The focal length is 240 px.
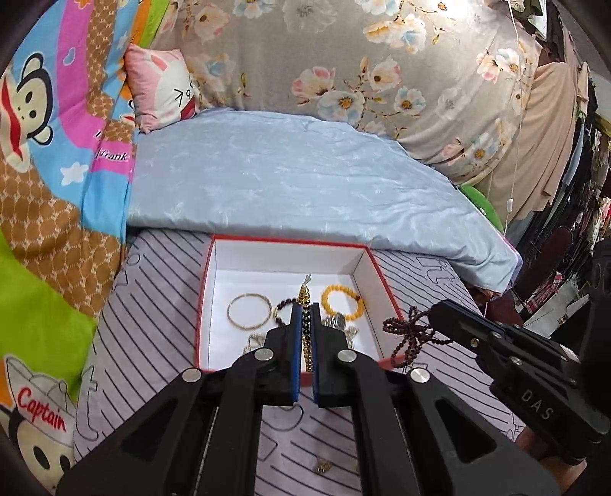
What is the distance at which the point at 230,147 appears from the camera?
1.969 feet

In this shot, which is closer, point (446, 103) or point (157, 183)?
point (157, 183)

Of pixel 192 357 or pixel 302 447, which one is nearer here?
pixel 302 447

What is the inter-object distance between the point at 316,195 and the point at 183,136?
478 mm

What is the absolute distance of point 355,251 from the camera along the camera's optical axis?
14.04 inches

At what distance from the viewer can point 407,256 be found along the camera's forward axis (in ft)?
1.538

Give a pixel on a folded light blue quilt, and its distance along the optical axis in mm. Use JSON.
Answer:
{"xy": [290, 179], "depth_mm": 525}

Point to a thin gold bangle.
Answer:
(248, 310)

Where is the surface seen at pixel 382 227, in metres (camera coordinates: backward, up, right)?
(-0.460, 0.041, 0.157)

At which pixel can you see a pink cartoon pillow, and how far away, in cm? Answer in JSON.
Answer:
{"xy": [160, 87], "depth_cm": 54.2}

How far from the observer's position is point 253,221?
382mm

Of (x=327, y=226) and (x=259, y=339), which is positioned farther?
(x=327, y=226)

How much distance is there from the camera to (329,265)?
1.205 ft

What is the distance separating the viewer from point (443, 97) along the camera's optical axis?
0.849 metres

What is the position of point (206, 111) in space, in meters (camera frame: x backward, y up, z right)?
(-0.843, 0.599, -0.436)

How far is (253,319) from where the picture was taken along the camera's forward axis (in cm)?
28.7

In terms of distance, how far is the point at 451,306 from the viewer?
123 mm

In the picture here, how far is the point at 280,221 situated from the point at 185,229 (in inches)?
6.45

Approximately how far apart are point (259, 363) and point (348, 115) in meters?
1.176

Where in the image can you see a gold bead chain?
[304, 324]

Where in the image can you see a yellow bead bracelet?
[342,303]

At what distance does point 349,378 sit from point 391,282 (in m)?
0.357
